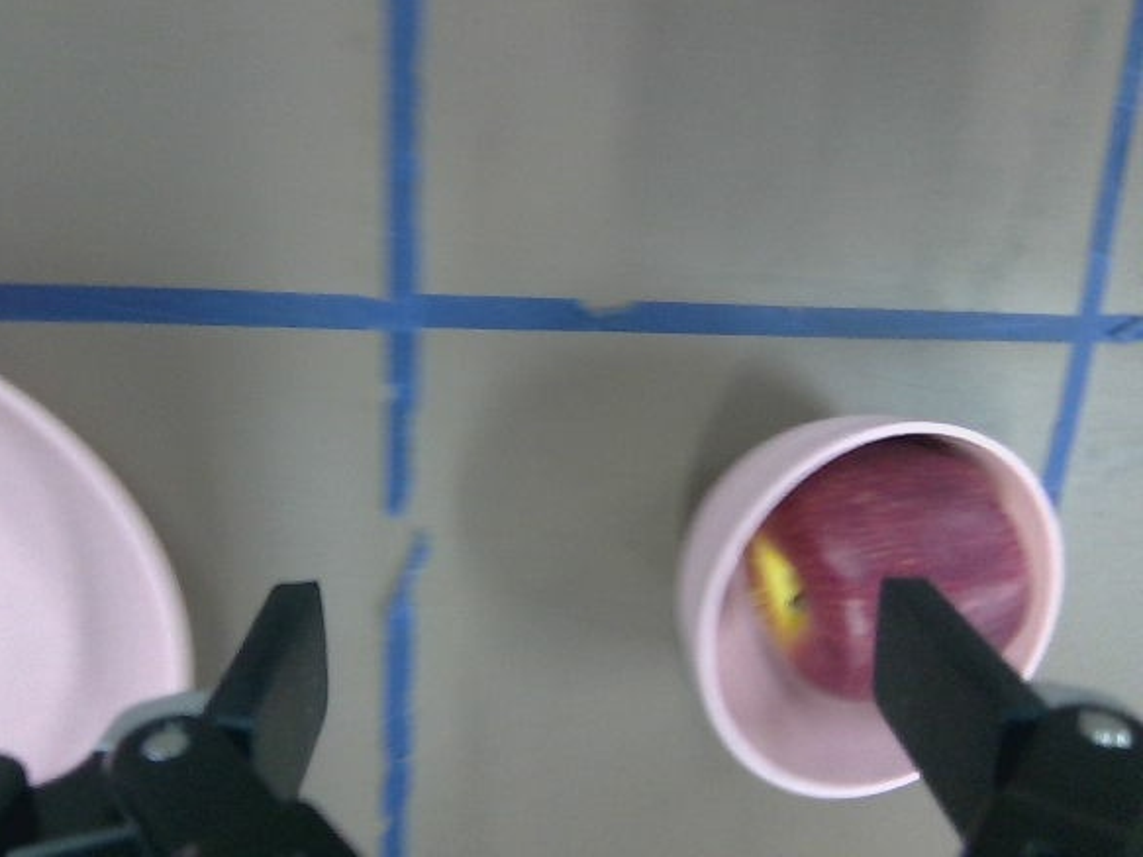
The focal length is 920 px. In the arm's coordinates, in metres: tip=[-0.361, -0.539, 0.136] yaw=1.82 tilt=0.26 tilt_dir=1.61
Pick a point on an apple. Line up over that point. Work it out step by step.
Apple: at (900, 504)
Where the gripper would land: (475, 412)
Error right in the picture ≈ 0.109 m
Error up in the picture ≈ -0.021 m
Picture right, in the arm's axes = (cos(yaw), sin(yaw)) = (cos(1.82), sin(1.82)) = (-0.247, 0.969)
Picture up, in the arm's axes = (-sin(yaw), cos(yaw)) = (-0.969, -0.247)
Move = error right × picture right + error up × picture up = 0.109 × (-0.247, 0.969) + (-0.021) × (-0.969, -0.247) = (-0.007, 0.111) m
Goal = tip + move = (-0.361, -0.539) + (-0.007, 0.111) = (-0.368, -0.428) m
Length of the move = √((-0.007)² + 0.111²) = 0.111 m
Lined up before the move (within 0.02 m)? 0.111 ≥ 0.02, so no
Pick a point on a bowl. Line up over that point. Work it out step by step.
Bowl: at (814, 744)
Where the gripper would land: (475, 412)
Error right in the picture ≈ 0.096 m
Error up in the picture ≈ -0.104 m
Picture right, in the arm's axes = (cos(yaw), sin(yaw)) = (cos(1.82), sin(1.82)) = (-0.247, 0.969)
Picture up, in the arm's axes = (-sin(yaw), cos(yaw)) = (-0.969, -0.247)
Move = error right × picture right + error up × picture up = 0.096 × (-0.247, 0.969) + (-0.104) × (-0.969, -0.247) = (0.077, 0.119) m
Goal = tip + move = (-0.361, -0.539) + (0.077, 0.119) = (-0.284, -0.420) m
Length of the move = √(0.077² + 0.119²) = 0.142 m
Lined up before the move (within 0.02 m)? 0.142 ≥ 0.02, so no
